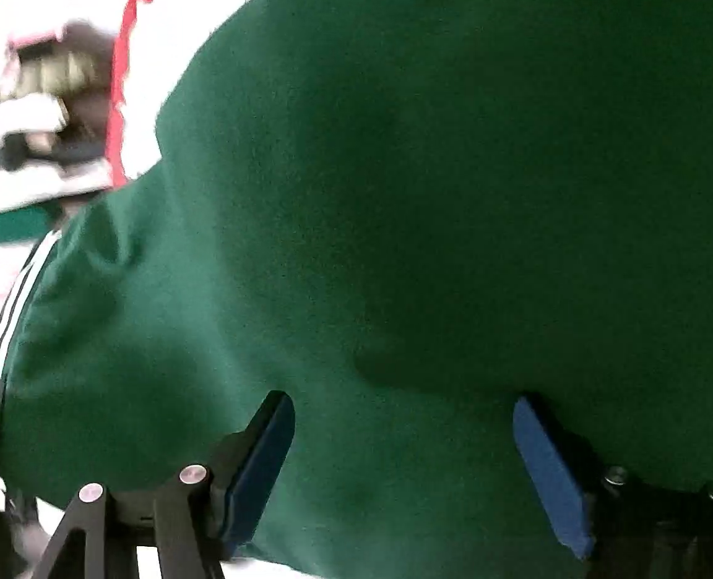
Could you estimate how far point (480, 536) is from the camera? -> 10.5 centimeters.
Estimate the distance from the camera to point (616, 431). -> 7.9 centimeters.
Report the depth value at point (590, 114). -> 6.8 centimeters.
What's the depth to point (665, 200)? -> 6.4 centimeters.
Tell me the distance from the camera to point (468, 465). -> 10.6 centimeters.
Depth reading at point (461, 248)? -> 9.2 centimeters.
